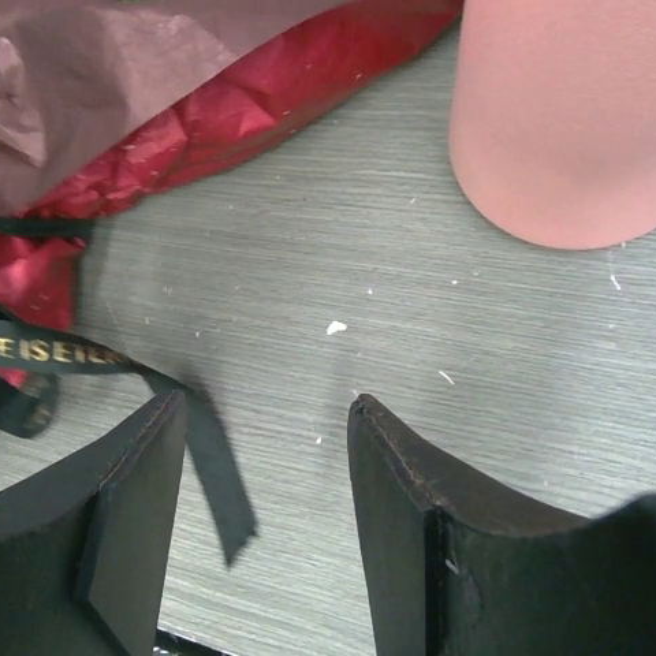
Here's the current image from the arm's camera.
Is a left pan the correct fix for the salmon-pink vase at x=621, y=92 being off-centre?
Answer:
no
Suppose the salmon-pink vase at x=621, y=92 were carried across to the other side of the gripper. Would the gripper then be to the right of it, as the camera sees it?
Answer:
yes
